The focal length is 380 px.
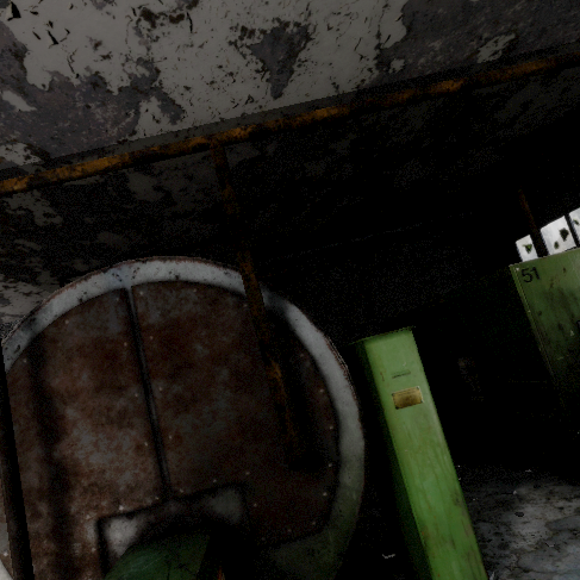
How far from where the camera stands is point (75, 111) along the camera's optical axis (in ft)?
19.0

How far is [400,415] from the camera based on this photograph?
3455 millimetres

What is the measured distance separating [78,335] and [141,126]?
14.8 feet

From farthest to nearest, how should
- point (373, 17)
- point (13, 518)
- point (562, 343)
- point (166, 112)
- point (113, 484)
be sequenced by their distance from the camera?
point (166, 112) → point (373, 17) → point (562, 343) → point (113, 484) → point (13, 518)

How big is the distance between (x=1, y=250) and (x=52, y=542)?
337 inches

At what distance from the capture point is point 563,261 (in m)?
5.58

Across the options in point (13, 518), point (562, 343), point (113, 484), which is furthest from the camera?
point (562, 343)

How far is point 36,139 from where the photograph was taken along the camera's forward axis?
6.07m

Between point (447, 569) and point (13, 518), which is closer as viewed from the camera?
point (13, 518)

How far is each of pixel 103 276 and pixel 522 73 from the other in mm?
4351

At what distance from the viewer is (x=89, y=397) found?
10.6 ft

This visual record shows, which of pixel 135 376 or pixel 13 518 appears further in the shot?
pixel 135 376

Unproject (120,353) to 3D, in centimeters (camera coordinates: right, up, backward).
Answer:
(-155, -59, -334)

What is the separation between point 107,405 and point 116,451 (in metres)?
0.41

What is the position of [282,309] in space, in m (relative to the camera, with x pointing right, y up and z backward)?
(-0.09, -0.20, -3.58)

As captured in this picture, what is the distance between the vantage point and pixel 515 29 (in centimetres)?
700

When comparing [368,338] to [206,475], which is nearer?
[206,475]

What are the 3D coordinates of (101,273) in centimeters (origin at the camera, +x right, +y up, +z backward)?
(-181, 14, -353)

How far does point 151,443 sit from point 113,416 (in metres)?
0.42

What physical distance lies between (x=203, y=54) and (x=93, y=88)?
1.65 m

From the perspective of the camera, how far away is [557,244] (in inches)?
920

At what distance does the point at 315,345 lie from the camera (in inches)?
139

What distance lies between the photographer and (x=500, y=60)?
7684 mm
